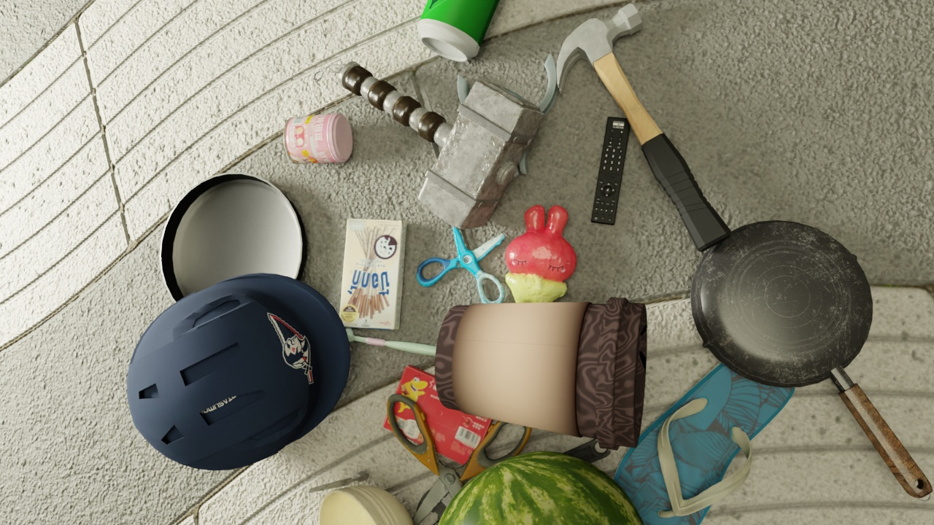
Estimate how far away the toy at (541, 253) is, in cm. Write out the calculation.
Edge pixels: (540, 205), (540, 302)
Actual span parallel to the image plane ≈ 12.5 cm
Span in pixels = 302 − 205 = 97 px
Focal length ≈ 670 px
Depth = focal length × actual span / span in pixels = 670 × 12.5 / 97 = 86.3 cm
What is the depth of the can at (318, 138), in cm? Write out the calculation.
Edge pixels: (283, 137), (352, 137)
Actual span parallel to the image plane ≈ 9.6 cm
Span in pixels = 352 − 283 = 69 px
Depth = focal length × actual span / span in pixels = 670 × 9.6 / 69 = 93.2 cm
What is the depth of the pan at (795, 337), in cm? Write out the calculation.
Edge pixels: (692, 317), (931, 486)
Actual span parallel to the image plane ≈ 33.2 cm
Span in pixels = √((931 − 692)² + (486 − 317)²) = 293 px
Depth = focal length × actual span / span in pixels = 670 × 33.2 / 293 = 75.9 cm
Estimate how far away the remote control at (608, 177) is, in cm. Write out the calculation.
Edge pixels: (619, 117), (601, 224)
Actual span parallel to the image plane ≈ 14.0 cm
Span in pixels = √((619 − 601)² + (224 − 117)²) = 109 px
Depth = focal length × actual span / span in pixels = 670 × 14.0 / 109 = 86.1 cm
